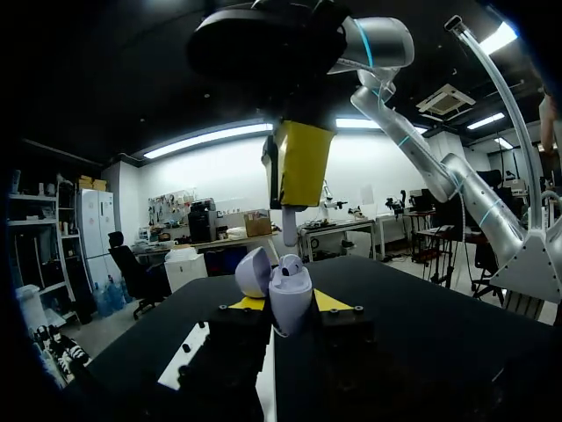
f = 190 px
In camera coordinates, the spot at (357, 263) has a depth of 60.1 centimetres.
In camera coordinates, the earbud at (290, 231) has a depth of 9.8 centimetres.
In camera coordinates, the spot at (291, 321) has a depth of 9.1 centimetres.
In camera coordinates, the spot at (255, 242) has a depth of 297.2 centimetres.
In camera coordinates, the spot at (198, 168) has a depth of 303.3 centimetres.
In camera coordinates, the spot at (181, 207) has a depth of 292.4 centimetres.
